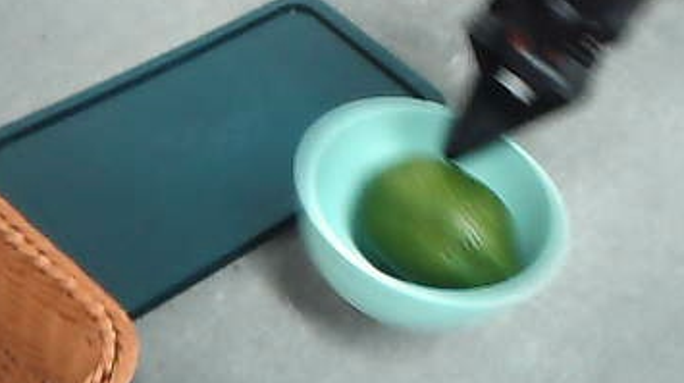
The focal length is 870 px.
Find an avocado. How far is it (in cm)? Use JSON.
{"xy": [432, 226], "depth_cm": 42.3}
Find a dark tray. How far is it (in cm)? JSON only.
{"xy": [155, 176], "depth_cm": 51.3}
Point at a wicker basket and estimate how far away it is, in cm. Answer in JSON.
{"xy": [14, 341], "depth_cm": 42.9}
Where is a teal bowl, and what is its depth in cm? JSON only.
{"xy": [365, 137], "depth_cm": 44.9}
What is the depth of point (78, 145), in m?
0.53
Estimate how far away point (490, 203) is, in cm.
43.4
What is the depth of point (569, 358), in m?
0.45
